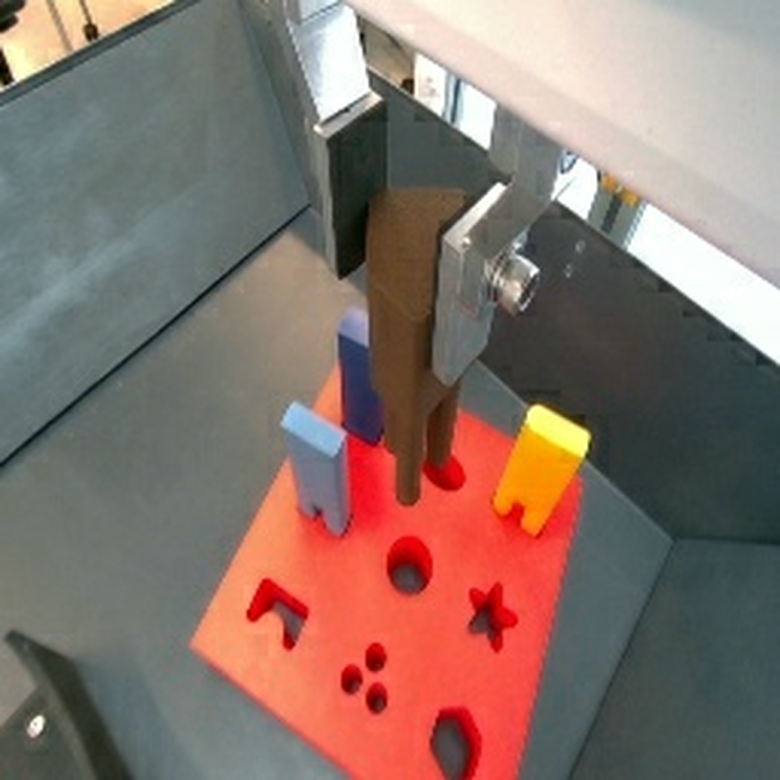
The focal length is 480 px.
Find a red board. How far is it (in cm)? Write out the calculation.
Pixel: (370, 674)
Endpoints: (256, 515), (540, 662)
Apparent size = √((540 − 256)² + (662 − 515)²) = 320 px
Real size ≈ 23.0 cm
Distance = focal length × real size / apparent size = 480 × 23.0 / 320 = 34.5 cm
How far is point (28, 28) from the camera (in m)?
1.74
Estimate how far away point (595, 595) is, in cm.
41.1
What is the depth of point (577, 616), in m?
0.40
